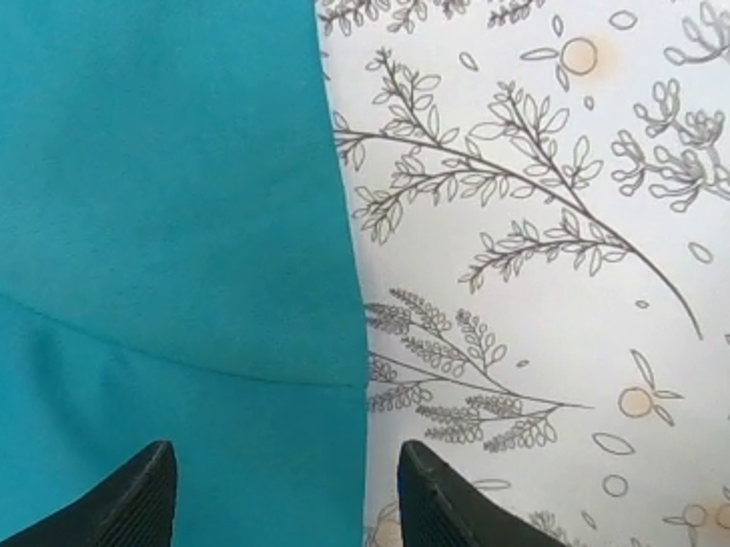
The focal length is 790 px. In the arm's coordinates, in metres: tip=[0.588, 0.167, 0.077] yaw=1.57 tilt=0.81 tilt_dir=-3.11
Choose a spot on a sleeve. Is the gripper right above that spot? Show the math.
Sleeve: at (33, 91)
Going straight down, the gripper lands at: (294, 417)
Gap right in the picture ≈ -0.066 m
Gap up in the picture ≈ 0.084 m
Picture right, in the arm's axes = (cos(yaw), sin(yaw)) = (cos(1.57), sin(1.57)) = (0.001, 1.000)
Picture up, in the arm's axes = (-sin(yaw), cos(yaw)) = (-1.000, 0.001)
Move = gap right × picture right + gap up × picture up = -0.066 × (0.001, 1.000) + 0.084 × (-1.000, 0.001) = (-0.084, -0.066) m
Target = tip + move = (0.588, 0.167) + (-0.084, -0.066) = (0.504, 0.101) m
Length of the move = √((-0.084)² + (-0.066)²) = 0.107 m
Lined up (within 0.02 m)? 0.107 ≥ 0.02, so no
